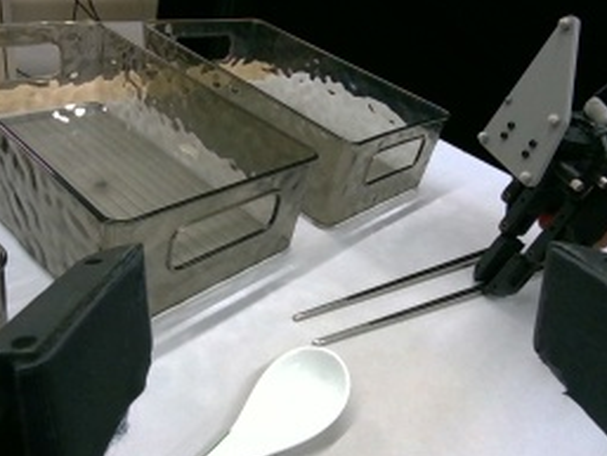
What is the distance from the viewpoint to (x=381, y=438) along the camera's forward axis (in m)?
0.259

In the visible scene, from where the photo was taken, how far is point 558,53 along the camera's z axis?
285 mm

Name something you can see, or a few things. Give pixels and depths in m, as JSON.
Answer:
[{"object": "white spoon", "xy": [277, 412], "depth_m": 0.251}]

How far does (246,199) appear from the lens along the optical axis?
0.295 metres

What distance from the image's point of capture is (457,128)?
0.904m

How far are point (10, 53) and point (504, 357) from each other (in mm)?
432

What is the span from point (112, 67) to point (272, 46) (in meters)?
0.194

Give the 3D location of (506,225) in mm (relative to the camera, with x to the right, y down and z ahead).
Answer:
(147, -2, 370)

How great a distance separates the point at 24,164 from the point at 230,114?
149mm

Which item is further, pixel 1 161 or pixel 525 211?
pixel 525 211

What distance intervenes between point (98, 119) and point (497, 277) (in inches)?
14.20

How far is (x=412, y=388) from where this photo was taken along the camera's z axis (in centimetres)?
29.1

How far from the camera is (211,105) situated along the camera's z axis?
38.3 centimetres

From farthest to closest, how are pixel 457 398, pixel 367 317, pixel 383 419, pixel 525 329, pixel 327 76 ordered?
pixel 327 76 > pixel 525 329 > pixel 367 317 > pixel 457 398 > pixel 383 419

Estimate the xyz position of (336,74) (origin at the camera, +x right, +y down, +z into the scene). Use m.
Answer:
(0.034, -0.159, 0.533)

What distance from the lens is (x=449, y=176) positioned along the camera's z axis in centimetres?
54.0

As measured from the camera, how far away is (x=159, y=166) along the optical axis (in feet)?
1.365

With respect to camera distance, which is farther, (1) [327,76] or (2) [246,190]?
(1) [327,76]
